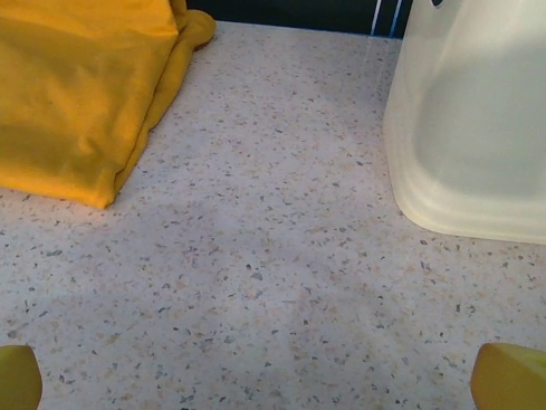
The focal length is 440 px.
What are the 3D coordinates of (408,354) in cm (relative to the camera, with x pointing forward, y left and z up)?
(18.8, -5.7, -6.4)

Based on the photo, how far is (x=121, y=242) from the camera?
218 millimetres

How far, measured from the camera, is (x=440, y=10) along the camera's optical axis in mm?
202

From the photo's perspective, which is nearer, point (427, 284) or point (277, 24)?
point (427, 284)

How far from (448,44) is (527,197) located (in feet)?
0.270

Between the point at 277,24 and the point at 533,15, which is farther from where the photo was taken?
the point at 277,24

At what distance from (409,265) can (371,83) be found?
0.576 ft

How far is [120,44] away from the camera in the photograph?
0.317 m

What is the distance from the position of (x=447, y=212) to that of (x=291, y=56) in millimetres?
204

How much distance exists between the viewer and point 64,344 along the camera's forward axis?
0.583 feet

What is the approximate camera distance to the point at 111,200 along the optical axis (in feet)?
0.741

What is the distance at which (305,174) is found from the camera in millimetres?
264

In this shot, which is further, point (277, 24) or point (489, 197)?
point (277, 24)

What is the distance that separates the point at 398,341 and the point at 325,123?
161 millimetres

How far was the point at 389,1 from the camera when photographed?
41.3cm

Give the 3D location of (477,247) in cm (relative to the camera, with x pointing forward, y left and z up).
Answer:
(23.4, -10.7, -2.2)

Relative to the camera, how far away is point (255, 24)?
43.9 centimetres
